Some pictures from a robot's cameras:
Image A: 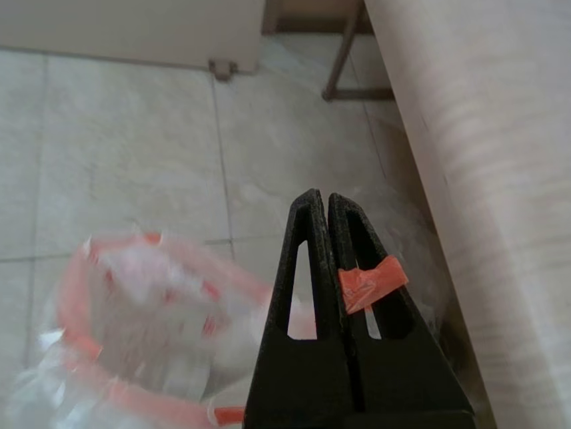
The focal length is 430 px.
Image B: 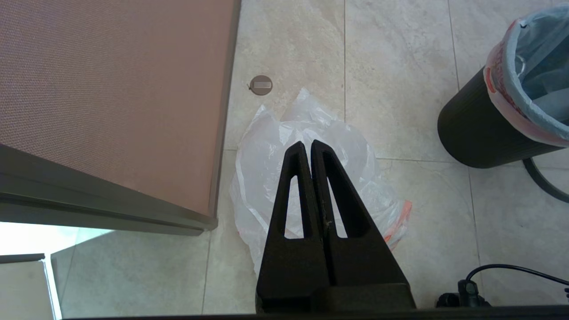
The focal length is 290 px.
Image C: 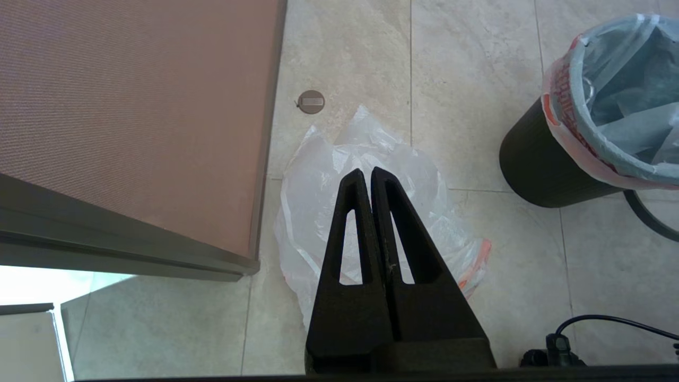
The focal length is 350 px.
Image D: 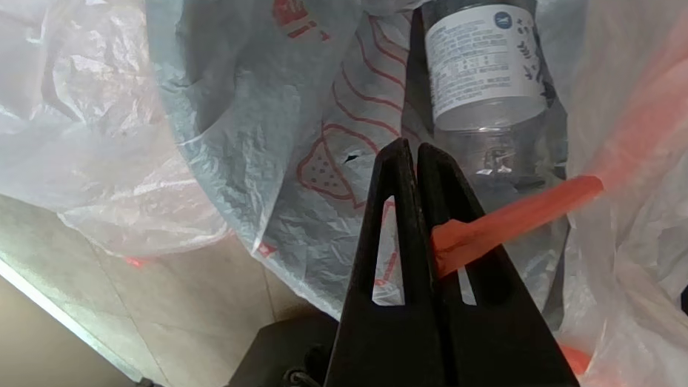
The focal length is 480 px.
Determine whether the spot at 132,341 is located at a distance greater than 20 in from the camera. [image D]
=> yep
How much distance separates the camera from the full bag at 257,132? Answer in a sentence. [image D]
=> That's 7.6 in.
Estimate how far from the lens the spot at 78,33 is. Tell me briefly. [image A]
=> Approximately 31.1 in.
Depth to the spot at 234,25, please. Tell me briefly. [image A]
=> 31.5 in.
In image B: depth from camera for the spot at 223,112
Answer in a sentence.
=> I'd estimate 27.8 in.
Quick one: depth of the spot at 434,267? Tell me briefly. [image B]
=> Roughly 26.0 in.
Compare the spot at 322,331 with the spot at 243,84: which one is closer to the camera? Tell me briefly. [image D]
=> Should be the spot at 243,84.
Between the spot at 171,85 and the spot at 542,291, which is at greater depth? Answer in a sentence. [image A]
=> It's the spot at 171,85.
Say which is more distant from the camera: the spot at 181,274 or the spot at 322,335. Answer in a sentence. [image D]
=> The spot at 181,274 is deeper.
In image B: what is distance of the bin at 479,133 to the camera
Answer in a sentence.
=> It's about 23.5 in away.
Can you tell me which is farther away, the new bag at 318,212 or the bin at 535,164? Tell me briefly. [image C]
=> The bin, by depth.
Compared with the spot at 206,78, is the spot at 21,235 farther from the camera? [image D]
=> yep
